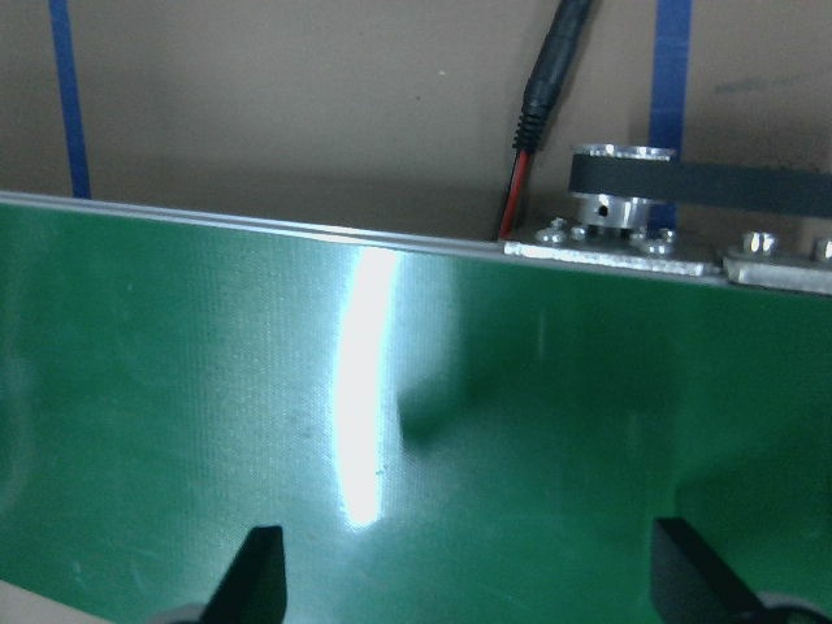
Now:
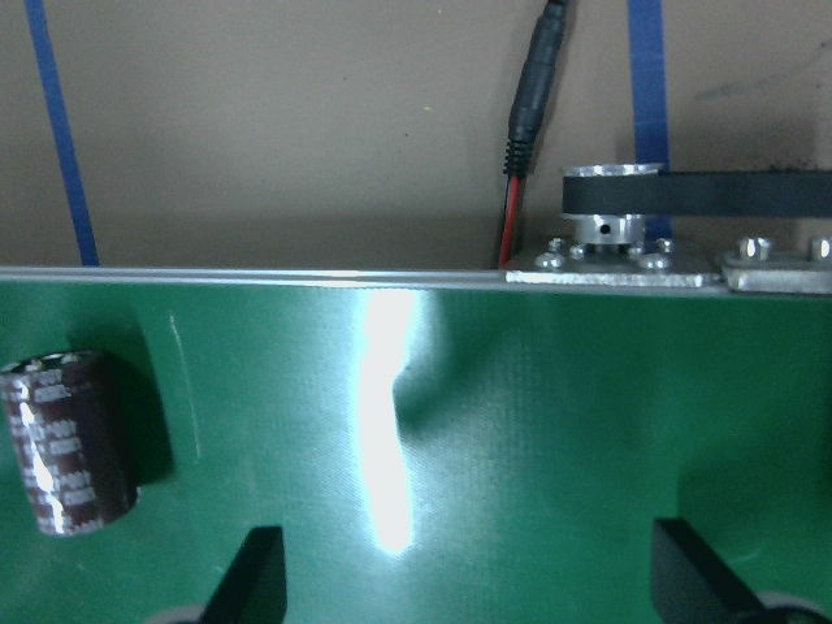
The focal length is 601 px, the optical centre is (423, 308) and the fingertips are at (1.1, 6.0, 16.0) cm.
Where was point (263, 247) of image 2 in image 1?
[260, 200]
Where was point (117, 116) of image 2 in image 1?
[124, 48]
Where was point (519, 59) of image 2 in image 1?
[541, 31]
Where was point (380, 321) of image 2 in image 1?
[372, 281]
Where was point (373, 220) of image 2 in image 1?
[375, 182]
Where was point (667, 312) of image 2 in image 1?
[664, 298]
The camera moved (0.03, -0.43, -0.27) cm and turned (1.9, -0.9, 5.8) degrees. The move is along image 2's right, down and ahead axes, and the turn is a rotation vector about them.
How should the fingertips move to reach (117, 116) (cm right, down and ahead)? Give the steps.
Match in image 1: (124, 48)
Lens distortion: small, but there's too little parallax to triangulate reliably
Depth by eye ~ 25.7 cm
Right of the camera = (x - centre x) * depth / focal length = (117 - 423) * 25.7 / 601 = -13.1 cm
Down from the camera = (y - centre y) * depth / focal length = (116 - 308) * 25.7 / 601 = -8.2 cm
From the fingertips = (right, down, depth) - fingertips = (-13.1, -8.2, 25.7) - (1.1, 6.0, 16.0) = (-14.2, -14.2, 9.7) cm
Between the fingers? no
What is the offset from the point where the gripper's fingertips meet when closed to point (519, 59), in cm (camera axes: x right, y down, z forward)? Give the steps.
Match in image 1: (541, 31)
Lens distortion: small
Corrected for the turn = (541, 31) rotated by (-1.9, 0.9, -5.8) degrees = (522, 43)
Shift in y = 43 - 59 = -16 px
Pixels from centre = 43 - 308 = -265 px
Depth = (focal length * move down - pixels from centre * move ahead) / shift = (601 * (-0.43) - (-265) * (-0.27)) / (-16) = (-258.43 - 71.55) / (-16) = -329.98 / (-16) = 20.6 cm
Right of the camera = (x - centre x) * depth / focal length = (519 - 423) * 20.6 / 601 = 3.3 cm
Down from the camera = (y - centre y) * depth / focal length = (59 - 308) * 20.6 / 601 = -8.5 cm
From the fingertips = (right, down, depth) - fingertips = (3.3, -8.5, 20.6) - (1.1, 6.0, 16.0) = (2.2, -14.5, 4.6) cm
Between the fingers? no
